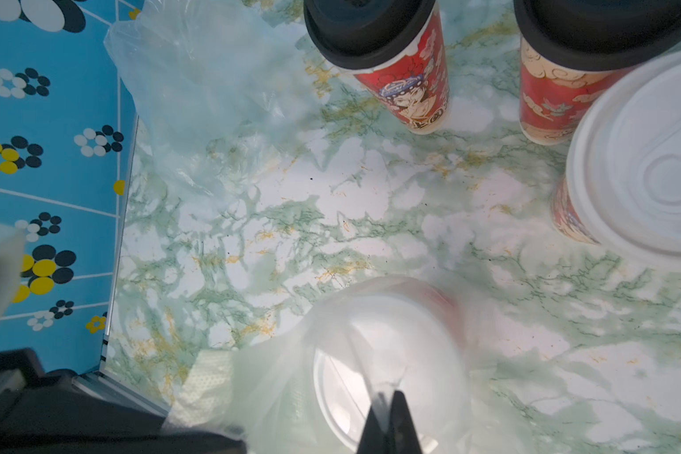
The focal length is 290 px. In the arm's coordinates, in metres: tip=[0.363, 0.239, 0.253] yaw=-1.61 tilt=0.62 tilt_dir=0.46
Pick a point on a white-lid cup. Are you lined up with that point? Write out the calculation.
White-lid cup: at (679, 166)
Where the gripper would land if lowered straight down: (449, 310)
Error right in the picture ≈ 0.110 m
Error up in the picture ≈ 0.083 m
Picture right, in the arm's axes = (cos(yaw), sin(yaw)) = (cos(-1.61), sin(-1.61)) = (-0.039, -0.999)
Picture up, in the arm's axes = (-sin(yaw), cos(yaw)) = (0.999, -0.039)
Move = error right × picture right + error up × picture up = 0.110 × (-0.039, -0.999) + 0.083 × (0.999, -0.039) = (0.079, -0.113) m
New position = tip + move = (0.363, 0.239) + (0.079, -0.113) = (0.442, 0.126) m
Length of the move = √(0.079² + (-0.113)²) = 0.138 m
Lined up (within 0.02 m)? 0.138 ≥ 0.02, so no
